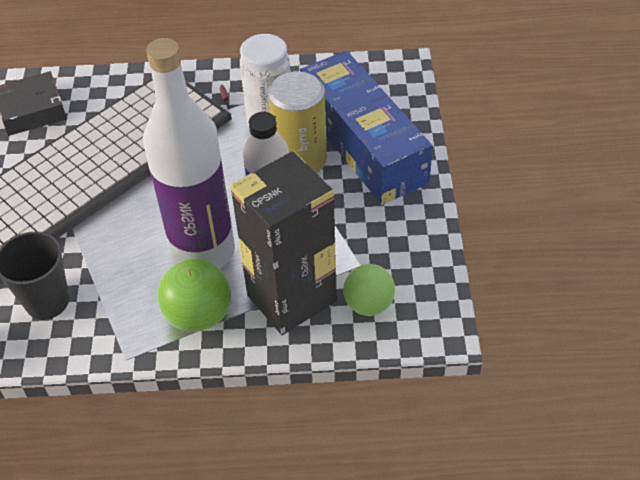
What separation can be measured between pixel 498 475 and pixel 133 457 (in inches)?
27.90

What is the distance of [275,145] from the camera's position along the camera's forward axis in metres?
1.063

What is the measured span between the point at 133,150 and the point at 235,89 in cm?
17.7

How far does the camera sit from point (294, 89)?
1.123 m

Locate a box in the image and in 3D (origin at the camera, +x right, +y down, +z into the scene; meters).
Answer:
[287,240], at (-0.032, 0.000, 0.942)

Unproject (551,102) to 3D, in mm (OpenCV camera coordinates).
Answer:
(594, -353, 2482)

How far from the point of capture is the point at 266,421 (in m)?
1.935

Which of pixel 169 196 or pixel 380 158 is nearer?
pixel 169 196

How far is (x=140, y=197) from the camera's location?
118.9cm

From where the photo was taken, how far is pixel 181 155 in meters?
0.964

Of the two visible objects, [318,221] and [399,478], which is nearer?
[318,221]

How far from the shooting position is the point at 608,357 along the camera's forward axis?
2004 millimetres

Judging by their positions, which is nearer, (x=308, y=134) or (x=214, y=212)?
(x=214, y=212)

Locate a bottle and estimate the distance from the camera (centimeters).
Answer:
(186,165), 97.2 centimeters

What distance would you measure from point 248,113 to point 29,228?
30.3 centimetres

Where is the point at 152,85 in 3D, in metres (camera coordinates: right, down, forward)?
(-0.224, -0.206, 1.290)

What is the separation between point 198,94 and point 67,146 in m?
0.184

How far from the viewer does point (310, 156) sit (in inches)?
46.09

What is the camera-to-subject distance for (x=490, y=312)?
2.083 metres
